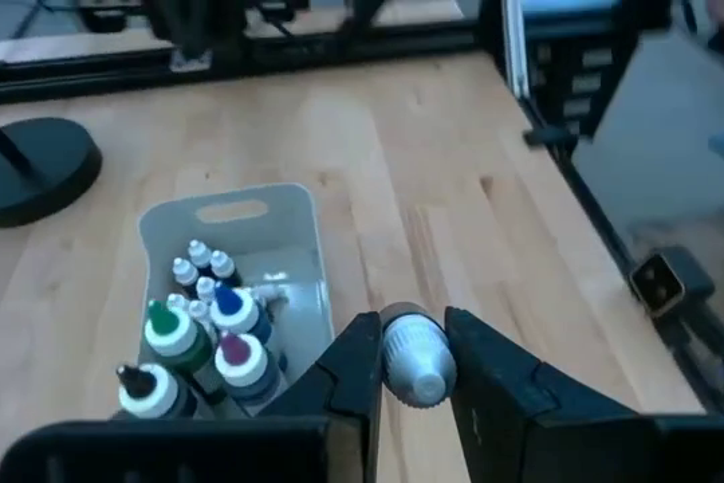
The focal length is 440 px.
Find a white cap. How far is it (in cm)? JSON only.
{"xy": [420, 361], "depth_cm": 8.5}
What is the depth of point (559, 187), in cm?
46.5
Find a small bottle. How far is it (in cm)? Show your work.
Pixel: (247, 366)
Edges: (226, 384), (266, 351)
Size in the image = √((266 - 226)² + (384 - 351)²) = 52 px
True size ≈ 2.9 cm
Distance = focal length × true size / size in the image = 440 × 2.9 / 52 = 24.5 cm
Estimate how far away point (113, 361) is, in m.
0.36
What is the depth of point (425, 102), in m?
0.56
